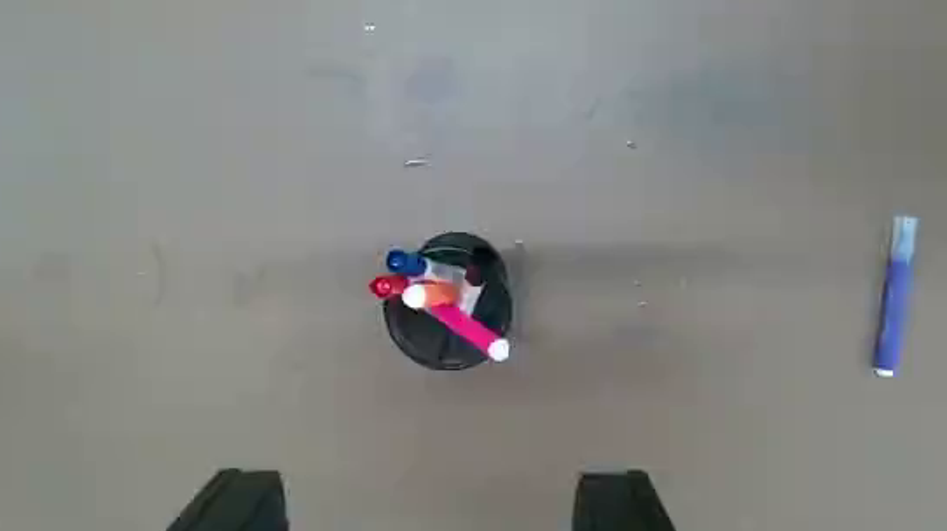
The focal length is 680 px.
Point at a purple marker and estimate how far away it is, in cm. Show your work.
Location: (897, 297)
Edge pixels: (884, 377), (907, 218)
Span in the image = √((907 − 884)² + (377 − 218)²) = 161 px
True span ≈ 13.3 cm
Distance = focal length × true span / span in the image = 680 × 13.3 / 161 = 56.2 cm
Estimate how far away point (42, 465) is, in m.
0.611
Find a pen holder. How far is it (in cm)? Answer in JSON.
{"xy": [446, 304], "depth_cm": 46.6}
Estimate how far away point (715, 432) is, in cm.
58.0
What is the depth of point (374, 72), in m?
0.534
